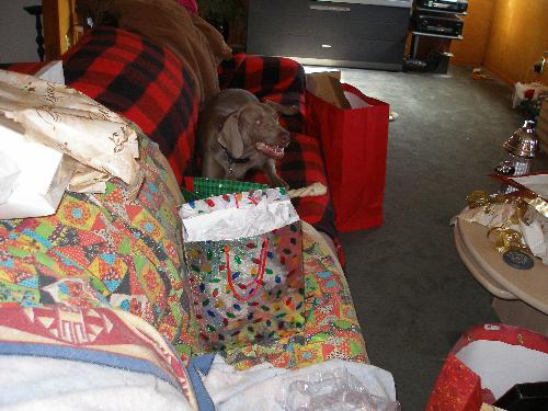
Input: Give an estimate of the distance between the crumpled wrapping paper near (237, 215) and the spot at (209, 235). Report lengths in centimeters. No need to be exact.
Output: Around 7 centimeters.
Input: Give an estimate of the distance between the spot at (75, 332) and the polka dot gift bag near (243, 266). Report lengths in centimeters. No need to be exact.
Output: Around 54 centimeters.
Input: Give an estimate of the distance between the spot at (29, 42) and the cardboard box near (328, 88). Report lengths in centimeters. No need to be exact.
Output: Around 142 centimeters.
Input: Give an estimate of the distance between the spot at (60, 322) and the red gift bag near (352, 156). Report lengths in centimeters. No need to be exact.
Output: Around 157 centimeters.
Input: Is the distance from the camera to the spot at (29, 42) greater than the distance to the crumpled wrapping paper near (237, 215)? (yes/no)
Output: Yes.
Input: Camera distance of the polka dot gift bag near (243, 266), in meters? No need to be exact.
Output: The depth is 1.79 meters.
